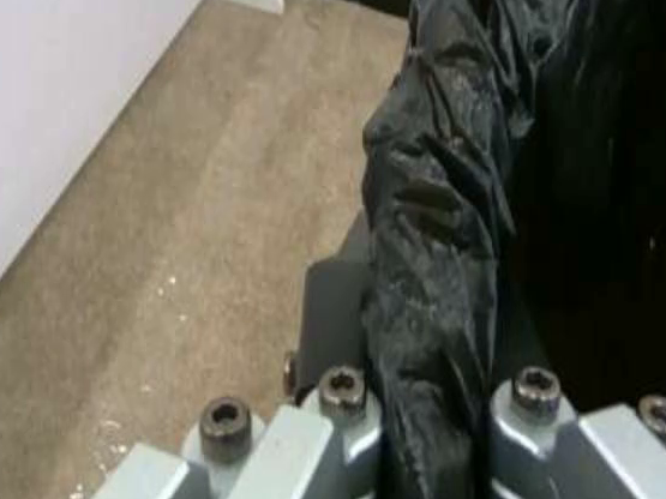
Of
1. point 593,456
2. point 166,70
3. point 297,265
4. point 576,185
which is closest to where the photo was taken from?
point 593,456

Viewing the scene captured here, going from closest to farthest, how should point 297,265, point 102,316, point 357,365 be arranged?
point 357,365
point 102,316
point 297,265

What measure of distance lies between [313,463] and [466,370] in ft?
0.101

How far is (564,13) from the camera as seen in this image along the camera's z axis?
0.459 ft

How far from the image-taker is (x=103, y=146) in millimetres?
820

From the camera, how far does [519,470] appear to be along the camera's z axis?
3.57 inches

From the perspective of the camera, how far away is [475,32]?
4.93 inches

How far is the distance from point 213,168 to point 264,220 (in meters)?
0.103

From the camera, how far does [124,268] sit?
0.706 m

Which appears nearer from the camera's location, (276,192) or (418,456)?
(418,456)

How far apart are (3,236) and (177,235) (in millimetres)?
192

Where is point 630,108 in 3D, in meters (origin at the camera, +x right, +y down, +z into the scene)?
(0.091, -0.032, 0.177)

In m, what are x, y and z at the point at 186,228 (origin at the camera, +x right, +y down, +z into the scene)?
(-0.185, -0.020, 0.759)

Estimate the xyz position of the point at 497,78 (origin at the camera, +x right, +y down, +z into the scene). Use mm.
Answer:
(35, -27, 125)

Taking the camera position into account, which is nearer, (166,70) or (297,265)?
(297,265)

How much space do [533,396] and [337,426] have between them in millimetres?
31

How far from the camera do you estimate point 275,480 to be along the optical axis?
7.8cm

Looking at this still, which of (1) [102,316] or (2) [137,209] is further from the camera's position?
(2) [137,209]

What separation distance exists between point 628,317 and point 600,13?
9.4cm

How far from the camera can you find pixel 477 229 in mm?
109

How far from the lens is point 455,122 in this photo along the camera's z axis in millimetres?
117

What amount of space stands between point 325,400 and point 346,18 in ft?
3.582

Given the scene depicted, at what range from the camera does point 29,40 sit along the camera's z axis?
61.6 centimetres
